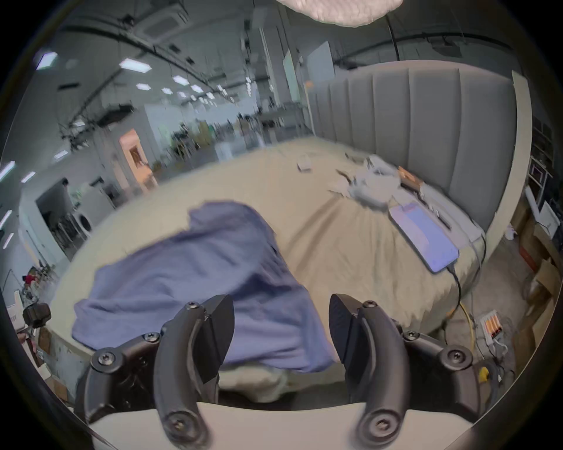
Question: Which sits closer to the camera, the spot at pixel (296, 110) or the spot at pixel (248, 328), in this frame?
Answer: the spot at pixel (248, 328)

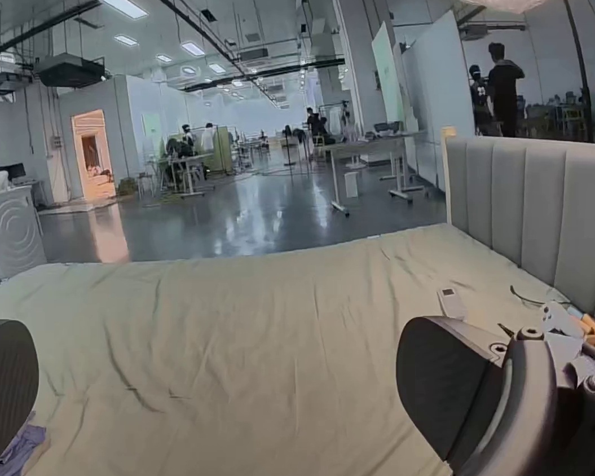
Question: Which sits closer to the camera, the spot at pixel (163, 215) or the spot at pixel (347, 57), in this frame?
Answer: the spot at pixel (163, 215)

